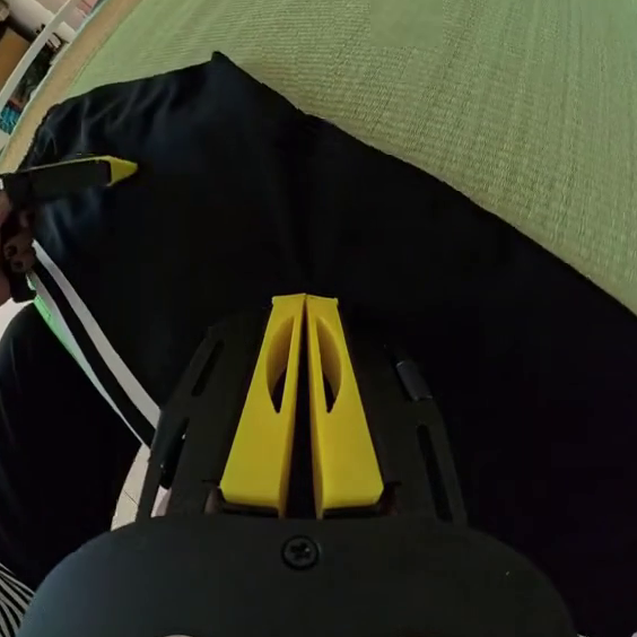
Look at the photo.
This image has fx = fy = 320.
please estimate depth for pixel (289, 182)
In centimetres, please. Format: JSON
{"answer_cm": 19.0}
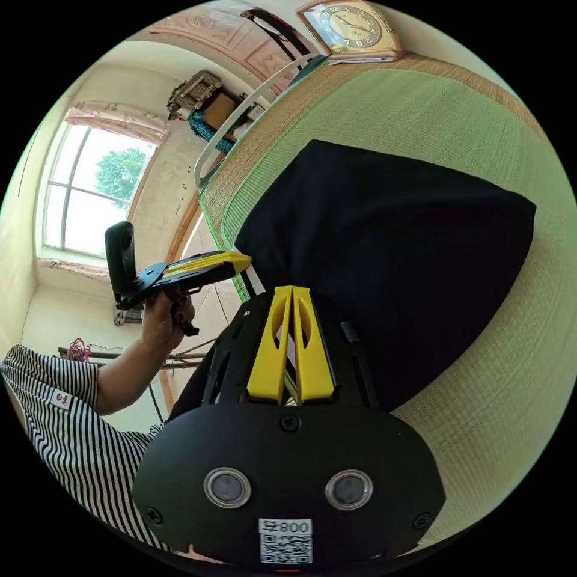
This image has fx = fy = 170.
please estimate depth for pixel (187, 358)
In centimetres, please. Format: JSON
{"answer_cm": 76.8}
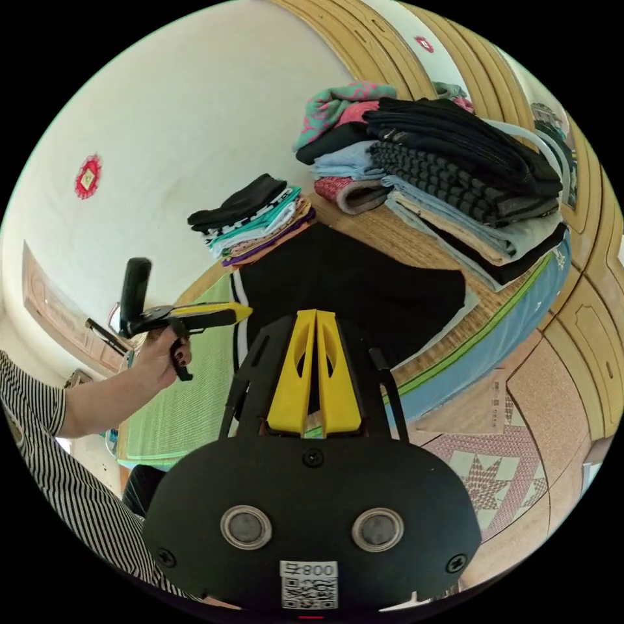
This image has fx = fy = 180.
please estimate depth for pixel (248, 177)
In centimetres, please. Format: JSON
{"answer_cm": 62.5}
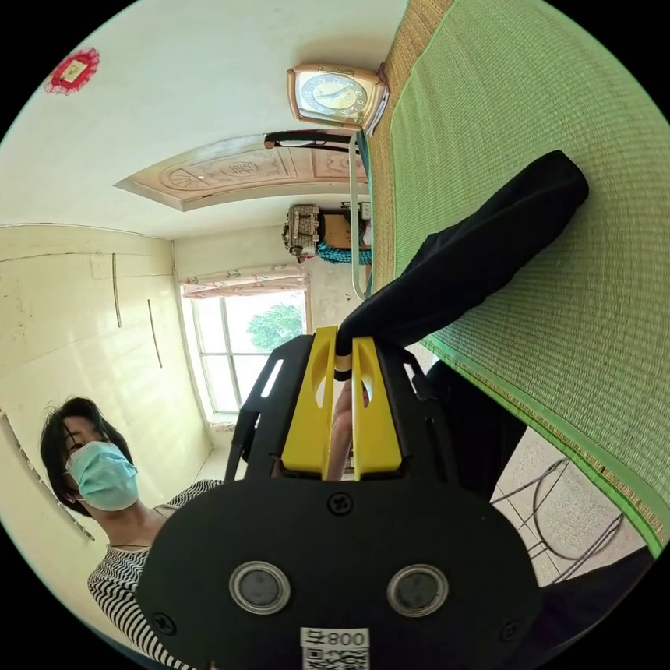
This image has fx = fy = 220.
please estimate depth for pixel (520, 357)
In centimetres, please. Format: JSON
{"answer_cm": 19.0}
